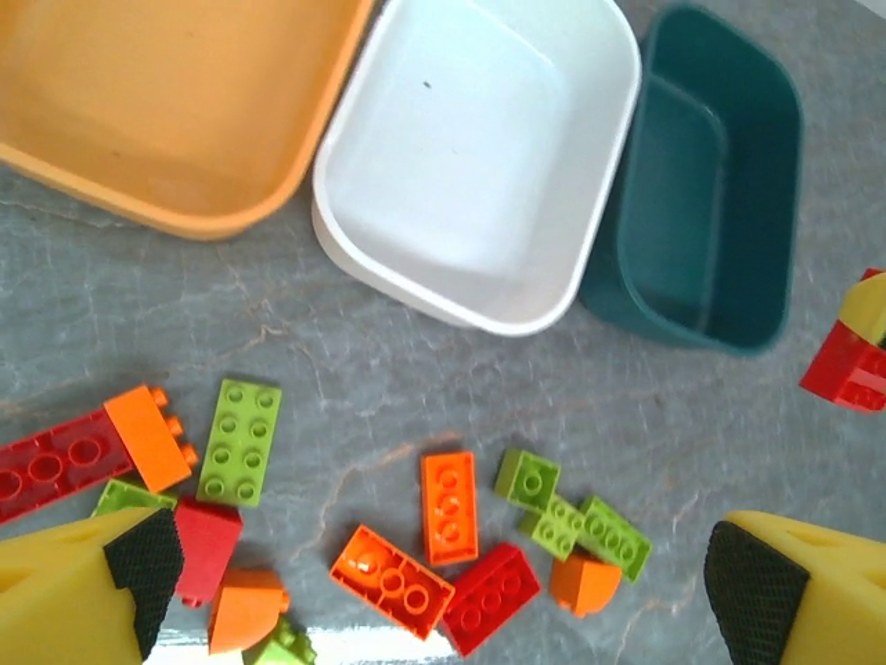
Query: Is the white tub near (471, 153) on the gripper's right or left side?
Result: Right, I think.
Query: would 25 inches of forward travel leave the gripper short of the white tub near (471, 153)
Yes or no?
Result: no
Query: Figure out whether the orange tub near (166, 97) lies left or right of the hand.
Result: Should be left.
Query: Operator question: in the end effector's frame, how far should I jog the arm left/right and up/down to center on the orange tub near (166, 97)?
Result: Move 15.3 centimetres left and 6.0 centimetres up.
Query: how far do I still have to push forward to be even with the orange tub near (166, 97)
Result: 25.2 centimetres forward.
